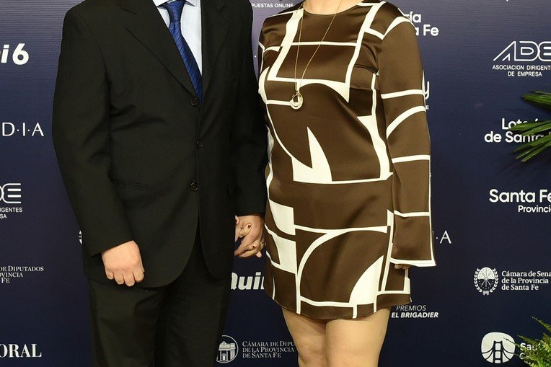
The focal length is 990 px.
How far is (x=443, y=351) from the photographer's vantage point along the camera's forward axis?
168 inches

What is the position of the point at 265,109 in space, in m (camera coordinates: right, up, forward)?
(-0.03, 0.20, 2.64)

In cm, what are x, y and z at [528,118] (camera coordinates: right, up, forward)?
(106, 27, 422)

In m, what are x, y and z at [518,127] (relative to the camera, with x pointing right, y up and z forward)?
(0.98, 0.22, 4.03)

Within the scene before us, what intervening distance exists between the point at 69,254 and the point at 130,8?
1.83 meters

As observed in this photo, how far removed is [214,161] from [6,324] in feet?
6.30

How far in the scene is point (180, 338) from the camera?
2745mm

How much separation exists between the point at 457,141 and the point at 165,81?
196 cm

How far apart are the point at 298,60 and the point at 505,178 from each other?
1952 millimetres

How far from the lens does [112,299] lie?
2575 mm

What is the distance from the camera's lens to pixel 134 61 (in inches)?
99.9

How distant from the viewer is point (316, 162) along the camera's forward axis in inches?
99.6

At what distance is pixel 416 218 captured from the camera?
2478mm

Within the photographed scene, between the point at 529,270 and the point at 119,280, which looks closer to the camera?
the point at 119,280

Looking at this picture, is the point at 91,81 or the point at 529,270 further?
the point at 529,270

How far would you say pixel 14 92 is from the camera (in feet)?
13.4

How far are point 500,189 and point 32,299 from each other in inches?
80.8

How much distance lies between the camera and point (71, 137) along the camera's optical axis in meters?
2.49

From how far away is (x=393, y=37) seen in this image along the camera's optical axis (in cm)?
247

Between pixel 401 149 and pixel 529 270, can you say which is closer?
pixel 401 149

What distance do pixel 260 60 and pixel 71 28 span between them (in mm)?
509
